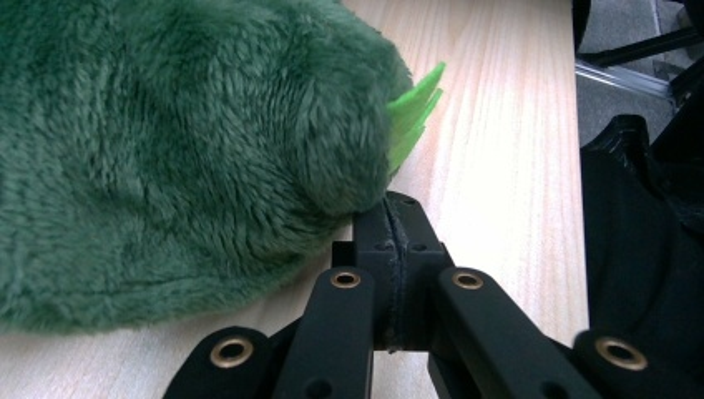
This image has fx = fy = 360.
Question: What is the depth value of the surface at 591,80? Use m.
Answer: About 1.248 metres.

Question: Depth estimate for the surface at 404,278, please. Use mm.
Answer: About 78 millimetres.

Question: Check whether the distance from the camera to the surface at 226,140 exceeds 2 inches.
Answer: Yes.

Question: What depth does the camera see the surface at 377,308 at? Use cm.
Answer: About 7.8 centimetres.

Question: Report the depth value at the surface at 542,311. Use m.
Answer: About 0.132 metres.

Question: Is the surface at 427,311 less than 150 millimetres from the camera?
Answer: Yes.

